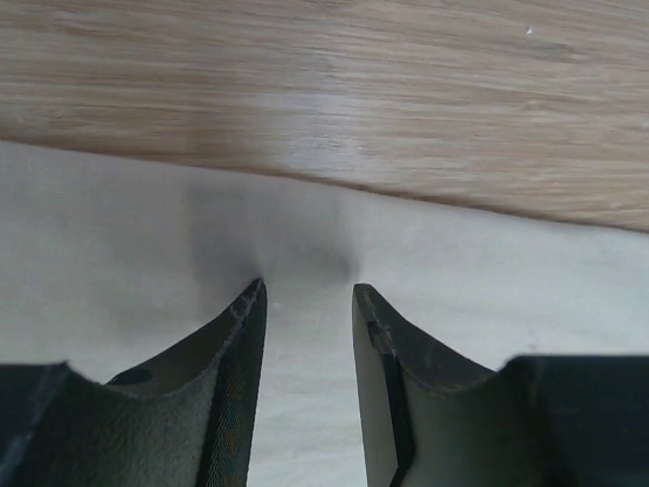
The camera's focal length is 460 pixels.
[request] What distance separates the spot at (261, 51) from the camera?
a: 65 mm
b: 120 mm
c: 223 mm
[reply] b
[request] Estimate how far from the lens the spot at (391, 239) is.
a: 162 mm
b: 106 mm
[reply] a
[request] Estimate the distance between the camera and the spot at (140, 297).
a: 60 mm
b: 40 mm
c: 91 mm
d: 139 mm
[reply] d
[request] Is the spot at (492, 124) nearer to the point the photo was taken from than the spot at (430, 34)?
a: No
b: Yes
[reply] a
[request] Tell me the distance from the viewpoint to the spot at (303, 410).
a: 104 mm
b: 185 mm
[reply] b
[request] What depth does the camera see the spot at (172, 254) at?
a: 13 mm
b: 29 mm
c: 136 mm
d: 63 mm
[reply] c
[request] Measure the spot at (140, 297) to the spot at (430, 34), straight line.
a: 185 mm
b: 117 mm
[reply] b
